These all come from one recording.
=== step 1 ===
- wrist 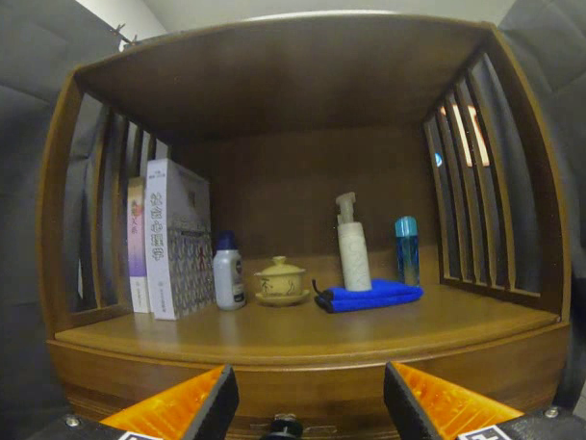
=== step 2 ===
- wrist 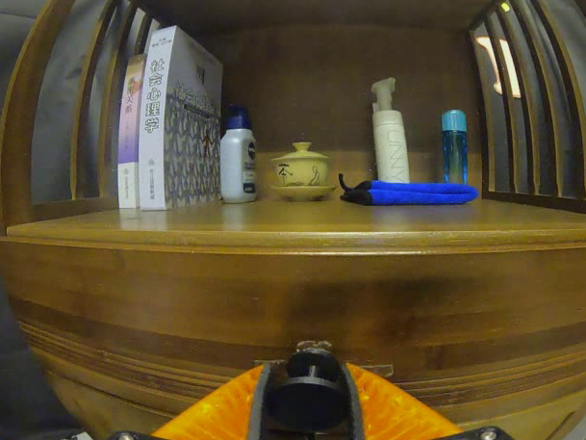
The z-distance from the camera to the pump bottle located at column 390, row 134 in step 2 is forty-one centimetres.
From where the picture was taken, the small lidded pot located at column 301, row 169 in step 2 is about thirty-nine centimetres away.
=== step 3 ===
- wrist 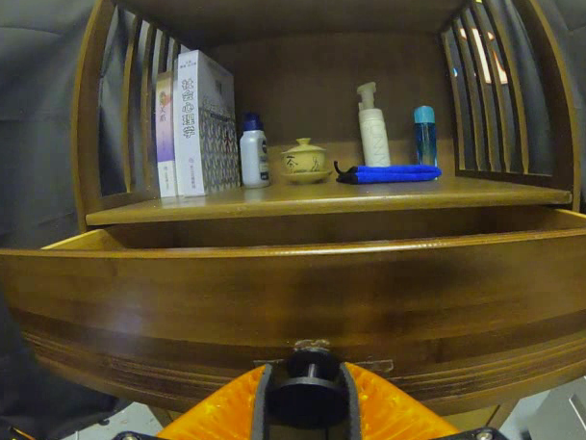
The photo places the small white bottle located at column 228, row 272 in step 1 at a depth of forty-seven centimetres.
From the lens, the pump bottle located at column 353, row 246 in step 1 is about fifty-two centimetres away.
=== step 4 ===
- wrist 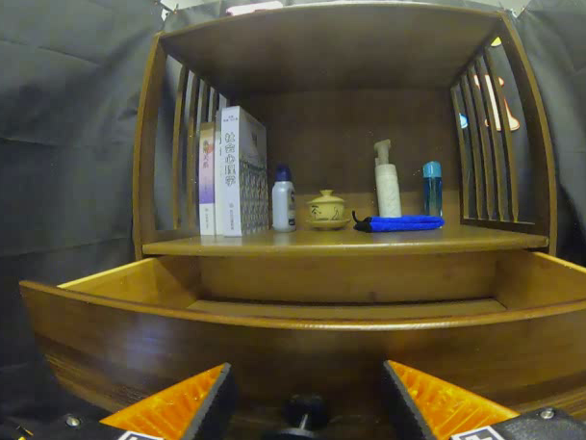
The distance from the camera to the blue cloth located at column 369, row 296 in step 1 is forty-two centimetres.
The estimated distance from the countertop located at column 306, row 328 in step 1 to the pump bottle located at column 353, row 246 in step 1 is twenty-two centimetres.
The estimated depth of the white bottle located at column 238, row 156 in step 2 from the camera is thirty-eight centimetres.
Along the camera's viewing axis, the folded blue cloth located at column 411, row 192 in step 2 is thirty-three centimetres out.
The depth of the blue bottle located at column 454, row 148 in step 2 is thirty-nine centimetres.
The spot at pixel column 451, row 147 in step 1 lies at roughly forty-eight centimetres from the camera.
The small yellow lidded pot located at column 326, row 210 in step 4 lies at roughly fifty-nine centimetres from the camera.
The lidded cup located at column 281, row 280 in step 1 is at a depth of forty-seven centimetres.
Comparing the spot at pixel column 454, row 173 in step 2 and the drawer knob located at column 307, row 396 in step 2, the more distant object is the spot at pixel column 454, row 173 in step 2.
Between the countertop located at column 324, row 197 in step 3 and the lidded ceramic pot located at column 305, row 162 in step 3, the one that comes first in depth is the countertop.
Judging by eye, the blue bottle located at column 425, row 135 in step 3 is forty-nine centimetres from the camera.
